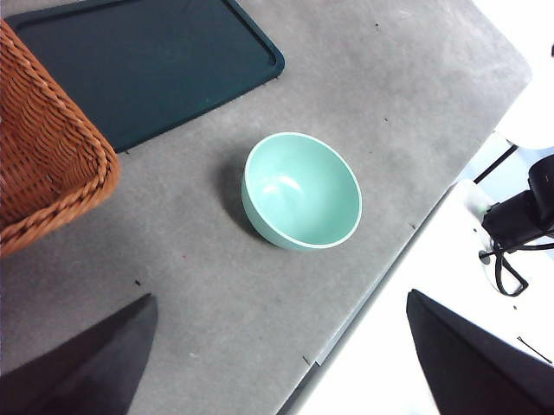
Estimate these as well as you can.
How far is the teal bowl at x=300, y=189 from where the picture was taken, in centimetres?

42.2cm

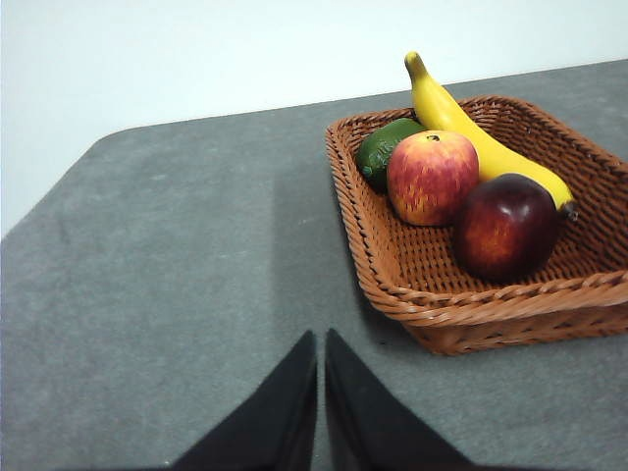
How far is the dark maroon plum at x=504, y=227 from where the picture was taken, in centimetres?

26.2cm

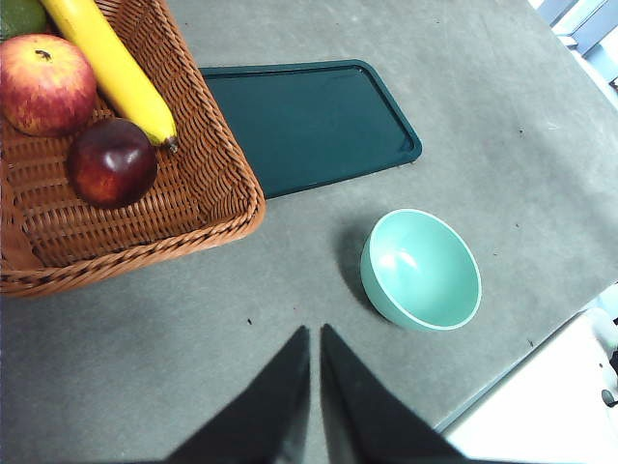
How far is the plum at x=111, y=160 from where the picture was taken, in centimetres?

30.9cm

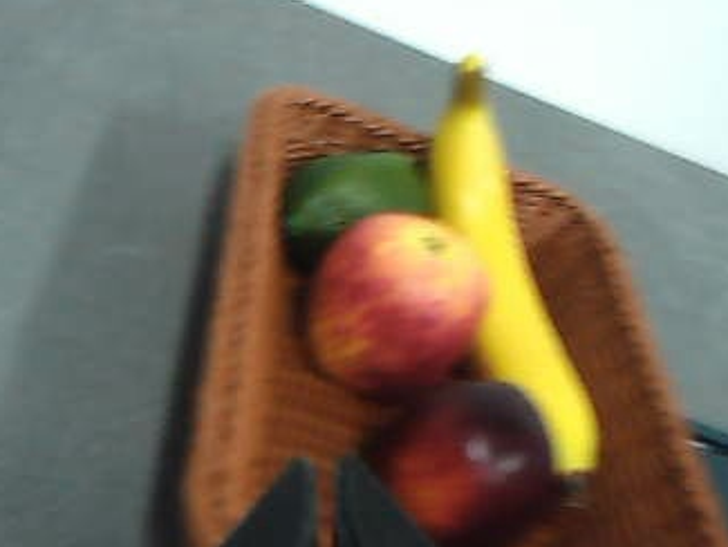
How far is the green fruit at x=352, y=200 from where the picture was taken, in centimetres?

43.7cm

